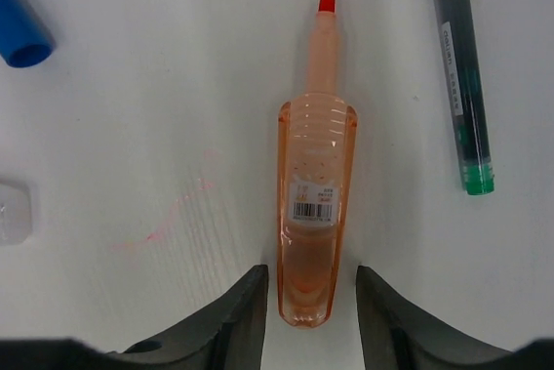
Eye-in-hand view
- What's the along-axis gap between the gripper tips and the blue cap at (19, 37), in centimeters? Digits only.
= 4.6
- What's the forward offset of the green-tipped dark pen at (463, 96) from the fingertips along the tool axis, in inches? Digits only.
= 1.4
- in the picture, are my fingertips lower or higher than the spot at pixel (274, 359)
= higher
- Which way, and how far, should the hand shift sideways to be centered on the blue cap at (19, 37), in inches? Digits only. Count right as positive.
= -3.7
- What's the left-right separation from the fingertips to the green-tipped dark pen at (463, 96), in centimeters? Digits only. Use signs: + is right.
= 5.2
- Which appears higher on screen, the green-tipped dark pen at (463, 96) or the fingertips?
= the green-tipped dark pen at (463, 96)
